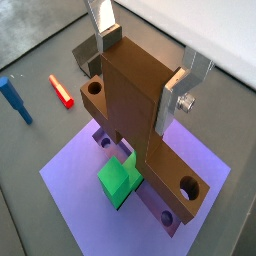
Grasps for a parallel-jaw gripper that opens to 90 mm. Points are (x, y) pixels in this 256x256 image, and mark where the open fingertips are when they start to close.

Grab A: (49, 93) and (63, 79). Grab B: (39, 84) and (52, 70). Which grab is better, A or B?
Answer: A

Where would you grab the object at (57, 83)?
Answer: [[53, 98], [67, 86]]

